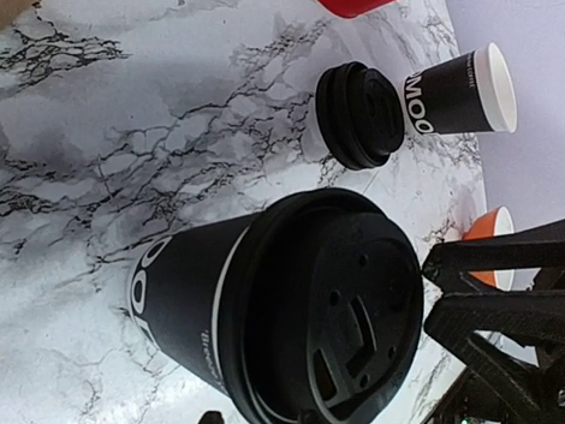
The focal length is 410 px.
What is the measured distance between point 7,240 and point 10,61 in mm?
84

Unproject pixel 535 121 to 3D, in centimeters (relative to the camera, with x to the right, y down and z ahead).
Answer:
(42.0, -14.8, 57.5)

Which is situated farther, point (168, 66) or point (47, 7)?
point (168, 66)

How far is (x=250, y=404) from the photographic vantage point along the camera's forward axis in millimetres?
107

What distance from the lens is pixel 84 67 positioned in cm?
18.0

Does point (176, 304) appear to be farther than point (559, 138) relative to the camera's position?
No

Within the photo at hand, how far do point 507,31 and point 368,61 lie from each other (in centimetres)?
40.2

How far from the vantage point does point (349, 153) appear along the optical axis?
0.308m

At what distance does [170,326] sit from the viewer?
142 millimetres

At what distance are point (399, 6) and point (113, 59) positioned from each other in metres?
0.378

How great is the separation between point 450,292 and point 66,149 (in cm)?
18.0

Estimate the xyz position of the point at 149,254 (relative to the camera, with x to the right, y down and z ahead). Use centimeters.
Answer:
(-6.2, 2.0, 18.3)

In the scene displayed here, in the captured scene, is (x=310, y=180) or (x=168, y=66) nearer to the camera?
(x=168, y=66)

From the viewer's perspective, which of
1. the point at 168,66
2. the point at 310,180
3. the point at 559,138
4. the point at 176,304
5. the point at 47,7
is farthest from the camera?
the point at 559,138

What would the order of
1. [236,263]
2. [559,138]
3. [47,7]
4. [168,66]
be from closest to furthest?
[236,263]
[47,7]
[168,66]
[559,138]

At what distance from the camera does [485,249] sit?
0.134m

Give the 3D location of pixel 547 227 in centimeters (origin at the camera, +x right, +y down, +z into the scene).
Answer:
(10.2, 0.6, 13.4)

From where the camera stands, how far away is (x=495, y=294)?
11.5cm

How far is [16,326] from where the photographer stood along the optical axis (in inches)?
5.88

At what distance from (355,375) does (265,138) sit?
0.180 meters

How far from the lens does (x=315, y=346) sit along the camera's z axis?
0.351 feet

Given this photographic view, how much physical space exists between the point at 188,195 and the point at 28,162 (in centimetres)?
8.9

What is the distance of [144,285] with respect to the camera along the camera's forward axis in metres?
0.171
